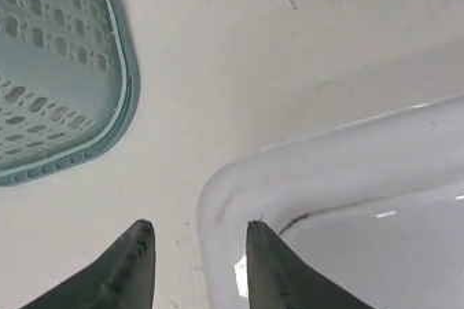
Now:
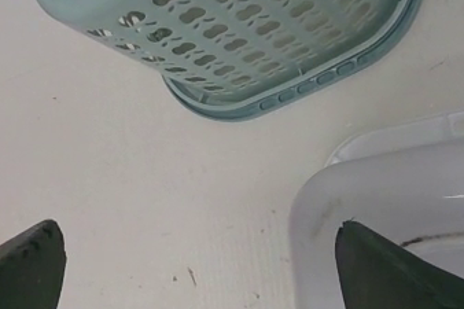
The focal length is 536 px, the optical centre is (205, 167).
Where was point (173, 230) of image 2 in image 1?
[93, 250]
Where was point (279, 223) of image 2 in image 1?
[193, 236]
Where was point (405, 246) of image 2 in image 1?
[291, 227]
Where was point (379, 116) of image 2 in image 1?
[278, 133]
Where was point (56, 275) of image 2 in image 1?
on the gripper
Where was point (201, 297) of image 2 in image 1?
out of view
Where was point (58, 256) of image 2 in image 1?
on the gripper
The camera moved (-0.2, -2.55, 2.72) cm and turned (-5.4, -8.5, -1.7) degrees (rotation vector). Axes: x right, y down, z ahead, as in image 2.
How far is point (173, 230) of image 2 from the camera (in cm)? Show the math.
Match in image 1: (93, 250)
Lens distortion: small
With the camera's turn undone = (93, 250) rotated by (5.4, 8.5, 1.7) degrees = (173, 196)
Shift in y = 196 - 230 = -34 px
Pixels from centre = 196 - 167 = 29 px
Depth = (focal length · move down - pixels from centre · move ahead) / shift = (536 · (-2.55) - 29 · 2.72) / (-34) = (-1366.8 - 78.88) / (-34) = -1445.68 / (-34) = 42.5 cm
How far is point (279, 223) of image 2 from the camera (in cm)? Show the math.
Match in image 1: (193, 236)
Lens distortion: small
With the camera's turn undone = (193, 236) rotated by (5.4, 8.5, 1.7) degrees = (271, 186)
Shift in y = 186 - 223 = -37 px
Pixels from centre = 186 - 167 = 19 px
Depth = (focal length · move down - pixels from centre · move ahead) / shift = (536 · (-2.55) - 19 · 2.72) / (-37) = (-1366.8 - 51.68) / (-37) = -1418.48 / (-37) = 38.3 cm
